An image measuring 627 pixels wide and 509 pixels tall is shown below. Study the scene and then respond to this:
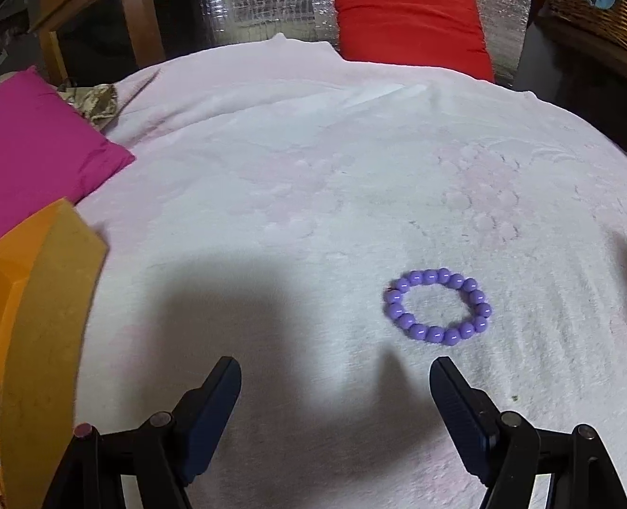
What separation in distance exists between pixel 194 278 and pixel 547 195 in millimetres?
304

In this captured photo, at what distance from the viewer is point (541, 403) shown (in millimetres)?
103

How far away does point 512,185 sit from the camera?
21.3 centimetres

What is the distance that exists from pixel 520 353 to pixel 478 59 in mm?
754

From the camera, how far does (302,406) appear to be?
4.88 inches

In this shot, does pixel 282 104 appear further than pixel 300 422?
Yes

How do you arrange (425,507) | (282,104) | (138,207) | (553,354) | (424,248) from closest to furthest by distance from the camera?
(425,507), (553,354), (424,248), (138,207), (282,104)

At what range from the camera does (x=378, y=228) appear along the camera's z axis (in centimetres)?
19.2

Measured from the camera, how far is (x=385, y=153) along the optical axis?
25.1cm

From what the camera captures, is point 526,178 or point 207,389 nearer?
point 207,389

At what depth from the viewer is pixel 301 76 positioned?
0.402 m

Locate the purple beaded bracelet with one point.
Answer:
(438, 305)

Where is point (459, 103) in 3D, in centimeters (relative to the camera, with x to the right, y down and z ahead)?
(20.8, -22.9, 34.8)

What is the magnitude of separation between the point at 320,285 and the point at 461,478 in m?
0.129

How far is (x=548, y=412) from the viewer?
0.098 m

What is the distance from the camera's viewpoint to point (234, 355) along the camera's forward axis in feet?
0.470

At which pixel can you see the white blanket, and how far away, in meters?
[310, 172], 0.239 meters

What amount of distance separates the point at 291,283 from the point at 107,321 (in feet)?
0.441

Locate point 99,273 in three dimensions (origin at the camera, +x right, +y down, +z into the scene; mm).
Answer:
(-175, 10, 190)
